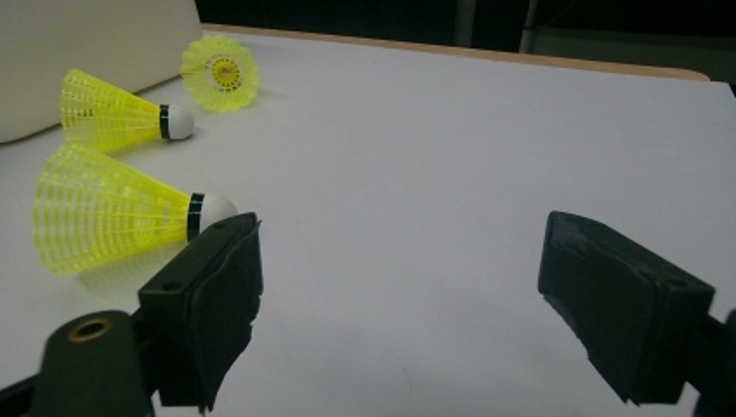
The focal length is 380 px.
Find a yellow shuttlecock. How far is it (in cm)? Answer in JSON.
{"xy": [217, 70], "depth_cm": 32.9}
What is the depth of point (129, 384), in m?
0.047
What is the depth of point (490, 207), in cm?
21.9
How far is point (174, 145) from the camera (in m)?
0.295
